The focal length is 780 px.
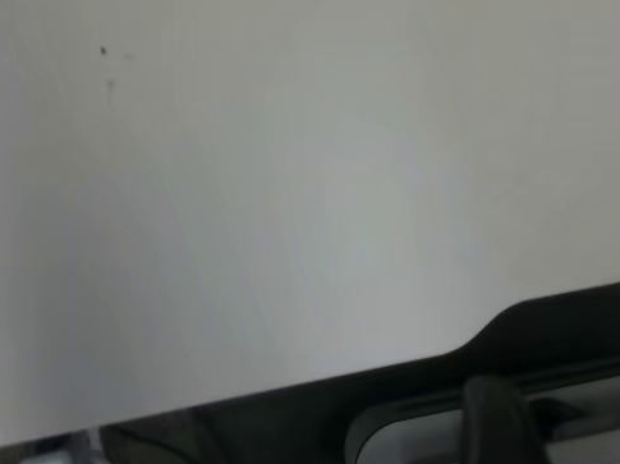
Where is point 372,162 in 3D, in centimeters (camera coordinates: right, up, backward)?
(4.2, 4.6, -52.3)

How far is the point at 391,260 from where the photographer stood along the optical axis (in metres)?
0.526

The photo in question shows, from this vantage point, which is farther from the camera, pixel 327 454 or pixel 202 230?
pixel 327 454

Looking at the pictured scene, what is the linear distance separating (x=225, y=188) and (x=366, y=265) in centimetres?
10.6

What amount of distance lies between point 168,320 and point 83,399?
0.241 feet

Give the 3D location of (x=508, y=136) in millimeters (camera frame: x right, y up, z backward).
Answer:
(134, 65, -531)

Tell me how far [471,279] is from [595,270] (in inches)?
3.46

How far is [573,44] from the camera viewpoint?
533mm

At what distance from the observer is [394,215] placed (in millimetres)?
525

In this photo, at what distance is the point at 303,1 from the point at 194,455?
1107 millimetres

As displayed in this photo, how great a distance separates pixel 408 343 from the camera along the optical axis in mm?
528

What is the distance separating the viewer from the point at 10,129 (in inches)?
19.79

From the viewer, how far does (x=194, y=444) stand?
1.444 meters

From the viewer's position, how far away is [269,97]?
516mm

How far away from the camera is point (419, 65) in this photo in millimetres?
524

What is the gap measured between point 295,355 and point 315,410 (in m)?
0.964

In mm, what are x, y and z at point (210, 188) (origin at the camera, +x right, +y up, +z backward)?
(-65, 28, -514)

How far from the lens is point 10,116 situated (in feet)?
1.648

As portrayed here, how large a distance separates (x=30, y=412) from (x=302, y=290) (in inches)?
7.49

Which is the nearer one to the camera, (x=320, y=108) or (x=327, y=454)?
(x=320, y=108)
